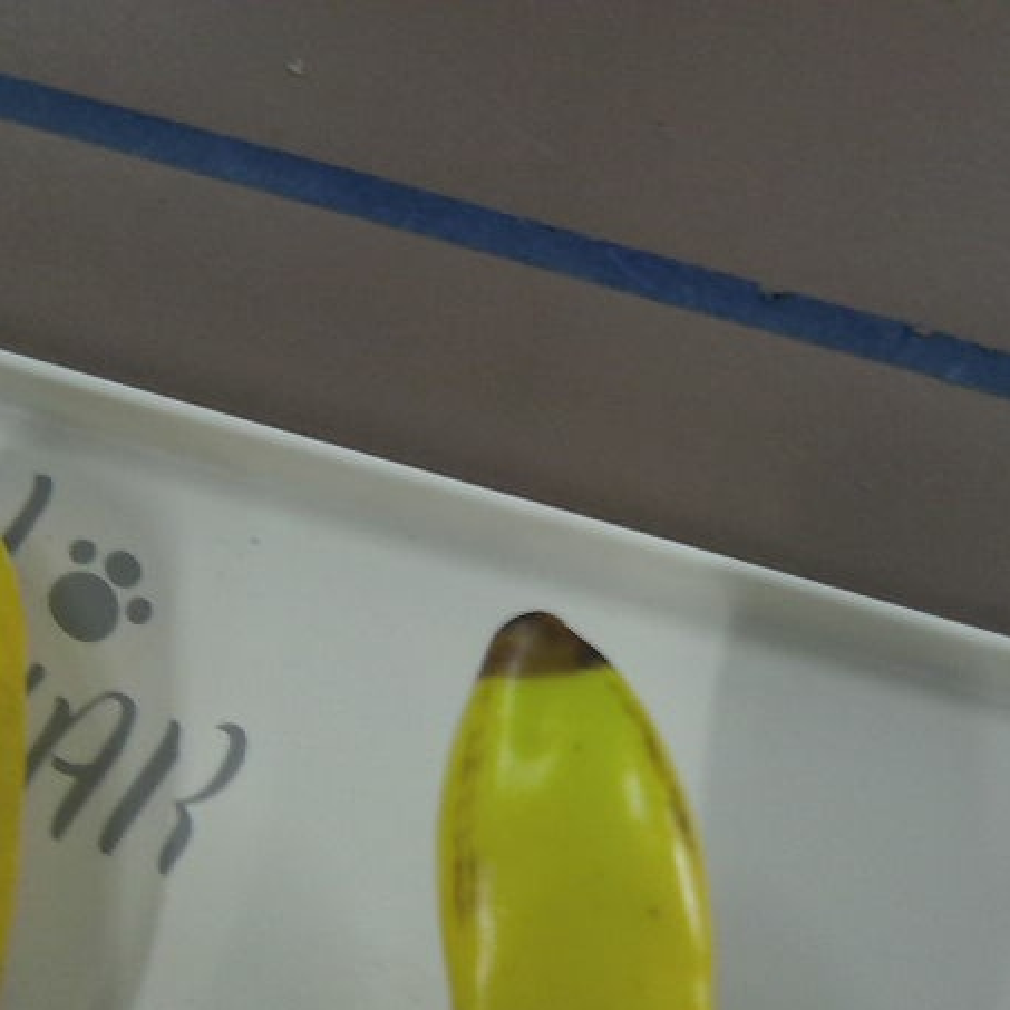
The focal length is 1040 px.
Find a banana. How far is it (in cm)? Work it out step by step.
Pixel: (574, 897)
Edge pixels: (440, 846), (696, 839)
Size in the image = √((696 − 440)² + (846 − 839)²) = 256 px
Real size ≈ 3.2 cm
Distance = focal length × real size / size in the image = 1040 × 3.2 / 256 = 13.0 cm
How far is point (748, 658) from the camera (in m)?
0.20
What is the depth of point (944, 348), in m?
0.21
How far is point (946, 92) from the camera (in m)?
0.22
